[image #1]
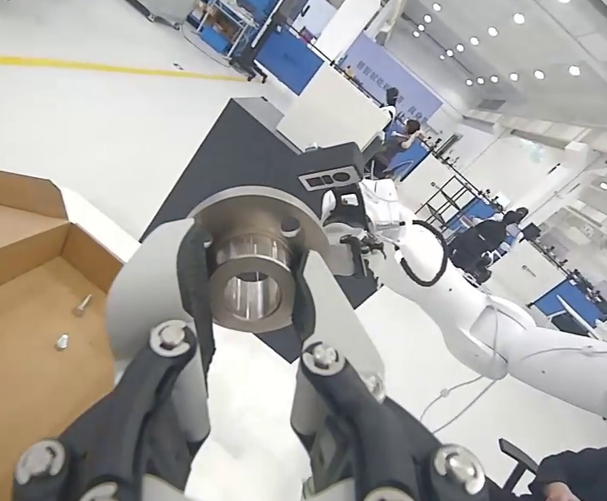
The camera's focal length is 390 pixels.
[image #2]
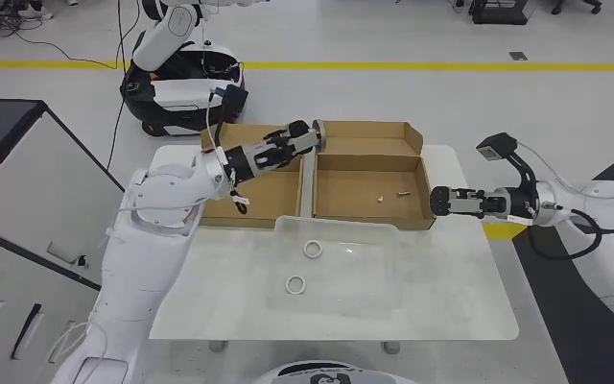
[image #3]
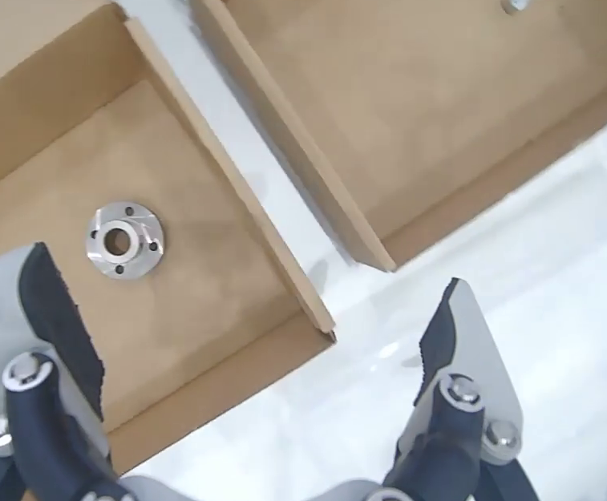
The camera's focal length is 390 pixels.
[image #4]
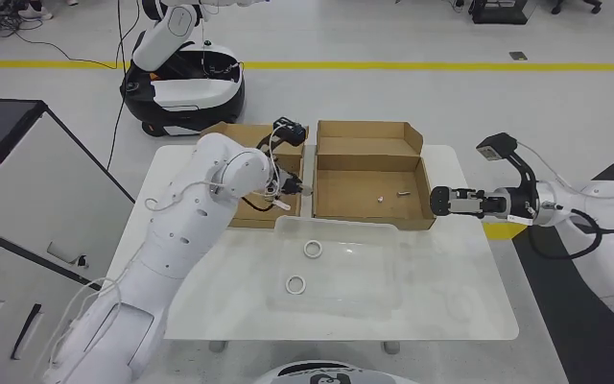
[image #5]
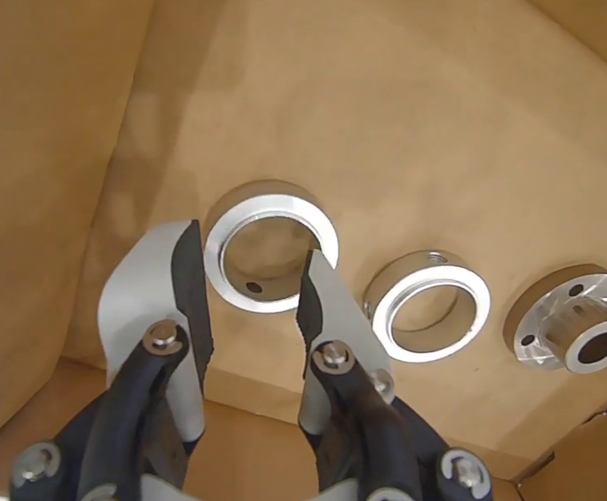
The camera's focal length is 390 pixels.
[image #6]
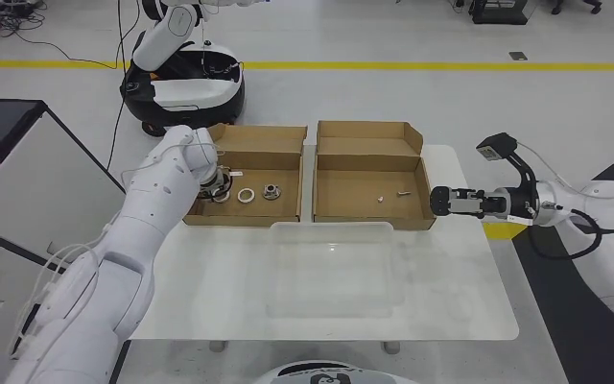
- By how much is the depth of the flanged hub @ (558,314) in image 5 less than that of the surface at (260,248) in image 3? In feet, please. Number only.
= 0.3
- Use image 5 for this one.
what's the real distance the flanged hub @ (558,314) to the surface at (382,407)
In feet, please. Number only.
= 0.4
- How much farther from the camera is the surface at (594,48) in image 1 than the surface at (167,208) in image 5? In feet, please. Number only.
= 21.3
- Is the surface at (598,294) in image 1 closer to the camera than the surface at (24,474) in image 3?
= no
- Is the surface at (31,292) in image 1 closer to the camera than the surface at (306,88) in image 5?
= no
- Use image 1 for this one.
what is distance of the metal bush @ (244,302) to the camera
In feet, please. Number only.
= 0.5
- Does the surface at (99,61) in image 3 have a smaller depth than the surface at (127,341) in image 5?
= no
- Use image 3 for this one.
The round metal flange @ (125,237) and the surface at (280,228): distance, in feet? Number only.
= 0.4
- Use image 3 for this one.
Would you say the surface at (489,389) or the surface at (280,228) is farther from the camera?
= surface at (280,228)
